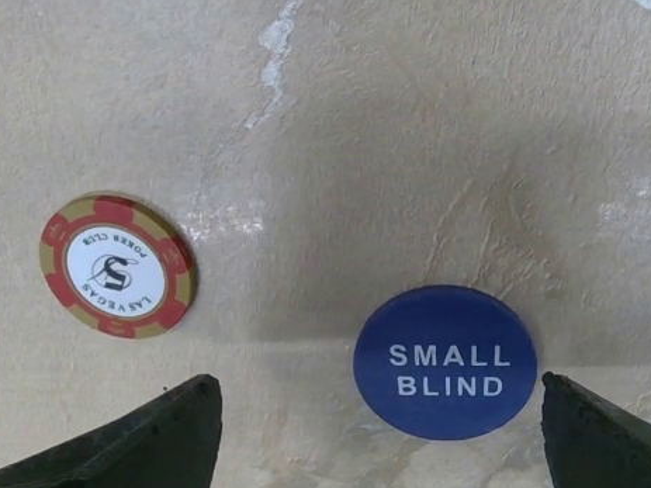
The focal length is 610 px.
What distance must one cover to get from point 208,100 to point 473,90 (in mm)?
58

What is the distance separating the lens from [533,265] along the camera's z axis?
14.3 cm

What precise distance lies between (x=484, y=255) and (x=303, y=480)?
94mm

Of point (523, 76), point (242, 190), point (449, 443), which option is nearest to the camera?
point (523, 76)

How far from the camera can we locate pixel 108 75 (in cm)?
14.3

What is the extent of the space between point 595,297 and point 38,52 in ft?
0.460

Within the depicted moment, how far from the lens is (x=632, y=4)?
0.383ft

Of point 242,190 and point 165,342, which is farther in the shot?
point 165,342

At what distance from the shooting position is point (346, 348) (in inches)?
6.41

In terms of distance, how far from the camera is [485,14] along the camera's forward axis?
12.3 centimetres

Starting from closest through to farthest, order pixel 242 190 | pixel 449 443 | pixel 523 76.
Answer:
pixel 523 76
pixel 242 190
pixel 449 443

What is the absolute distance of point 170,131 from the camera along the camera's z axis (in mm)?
146

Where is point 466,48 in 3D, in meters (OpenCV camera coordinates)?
(0.029, -0.040, 0.126)

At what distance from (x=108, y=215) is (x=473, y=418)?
0.354ft

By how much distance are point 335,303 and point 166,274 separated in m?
0.043

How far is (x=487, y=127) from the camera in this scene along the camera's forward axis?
0.433 feet

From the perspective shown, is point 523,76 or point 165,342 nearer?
point 523,76

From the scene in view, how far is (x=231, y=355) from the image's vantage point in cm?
17.1

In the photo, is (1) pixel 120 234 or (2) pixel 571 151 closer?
(2) pixel 571 151

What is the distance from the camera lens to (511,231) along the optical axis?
141mm

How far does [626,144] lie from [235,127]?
0.284ft

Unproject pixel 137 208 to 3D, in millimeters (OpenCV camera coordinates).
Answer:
(-45, -8, 154)

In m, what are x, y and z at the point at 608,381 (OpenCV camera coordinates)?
(0.075, 0.036, 0.153)
